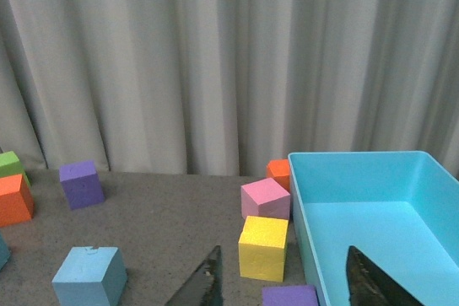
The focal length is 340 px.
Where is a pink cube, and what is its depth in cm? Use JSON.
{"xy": [265, 200], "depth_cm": 51.2}
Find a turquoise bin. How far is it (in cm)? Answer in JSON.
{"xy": [395, 205], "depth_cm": 61.0}
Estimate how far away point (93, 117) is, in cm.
67.1
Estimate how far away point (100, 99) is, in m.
0.663
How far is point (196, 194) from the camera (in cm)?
64.7
